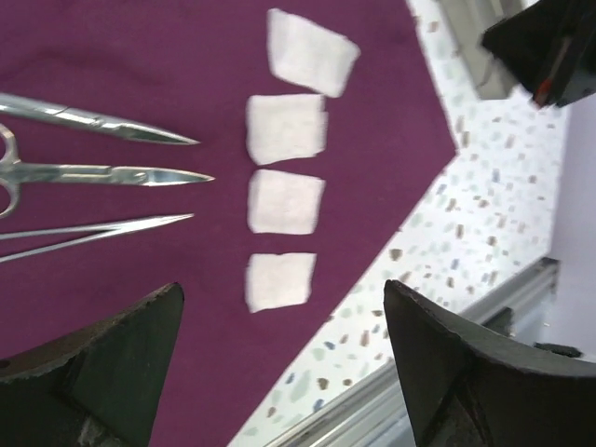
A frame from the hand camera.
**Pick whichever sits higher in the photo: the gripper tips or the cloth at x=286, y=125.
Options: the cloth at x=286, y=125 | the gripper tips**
the cloth at x=286, y=125

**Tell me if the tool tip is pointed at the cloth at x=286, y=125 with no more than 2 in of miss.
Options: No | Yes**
Yes

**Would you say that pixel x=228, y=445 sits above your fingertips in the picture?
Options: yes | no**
no

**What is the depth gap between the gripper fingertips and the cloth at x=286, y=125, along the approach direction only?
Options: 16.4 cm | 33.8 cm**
16.4 cm

